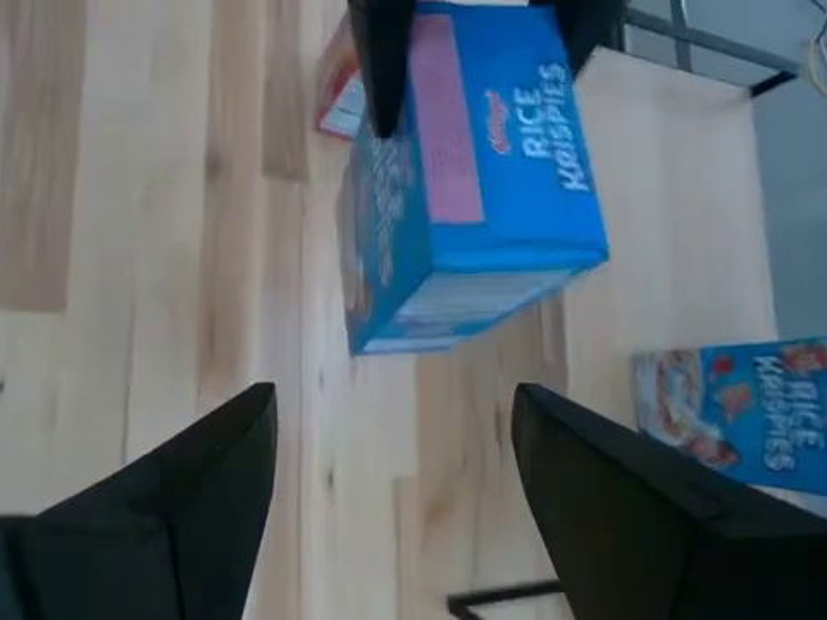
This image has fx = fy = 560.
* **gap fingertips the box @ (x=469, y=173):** 5.7cm
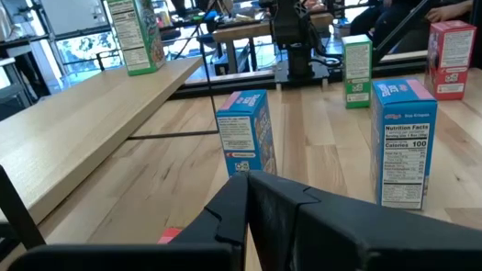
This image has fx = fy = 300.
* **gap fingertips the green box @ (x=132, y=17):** 38.2cm
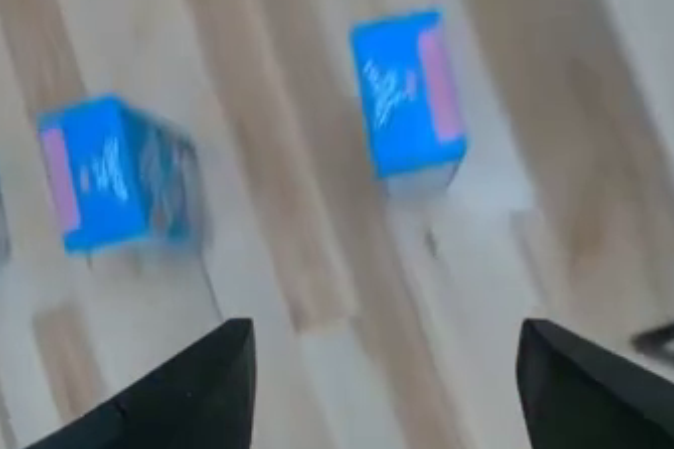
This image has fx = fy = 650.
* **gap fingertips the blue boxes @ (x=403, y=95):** 21.6cm
